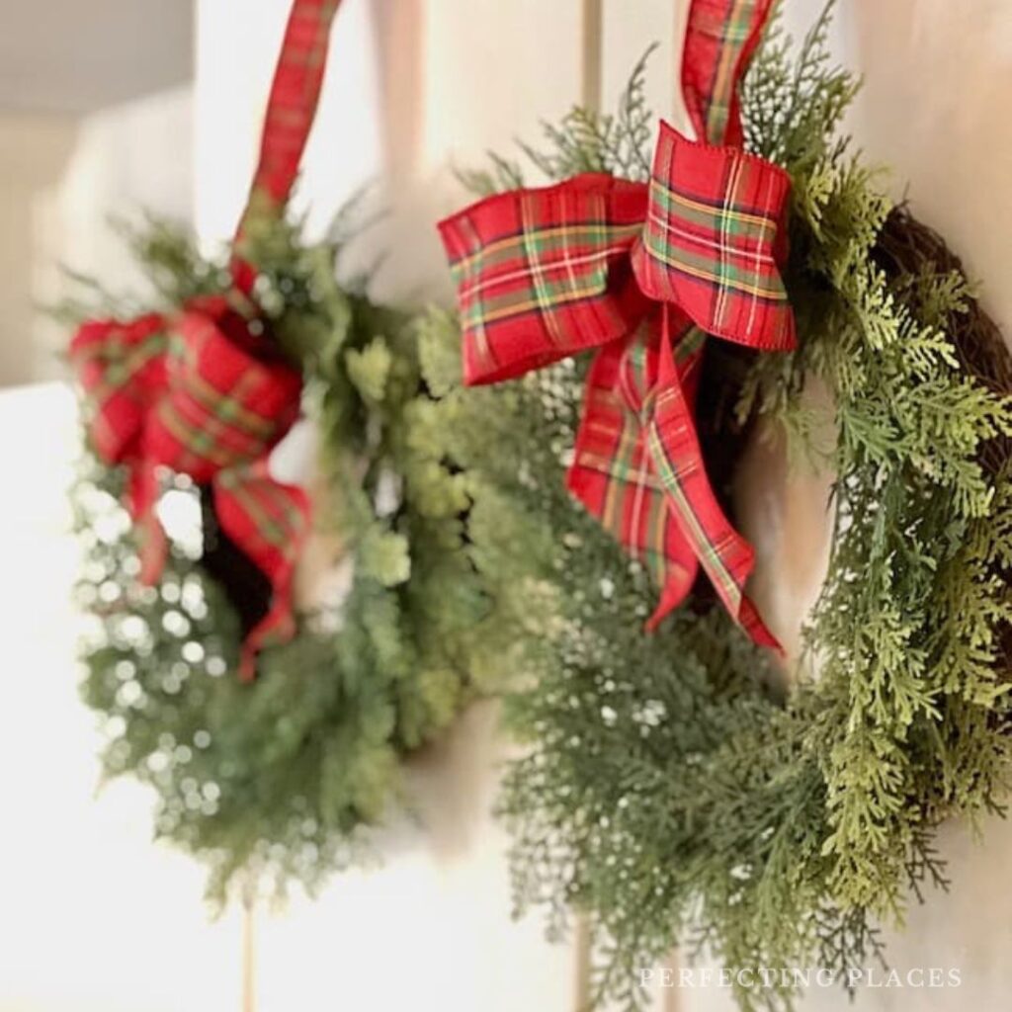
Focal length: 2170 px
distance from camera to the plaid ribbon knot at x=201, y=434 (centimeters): 105.2
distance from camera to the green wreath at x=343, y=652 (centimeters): 107.0
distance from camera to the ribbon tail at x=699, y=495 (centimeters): 86.0
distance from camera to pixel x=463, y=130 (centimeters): 108.8
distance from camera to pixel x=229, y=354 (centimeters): 103.0
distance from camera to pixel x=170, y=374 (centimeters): 105.2
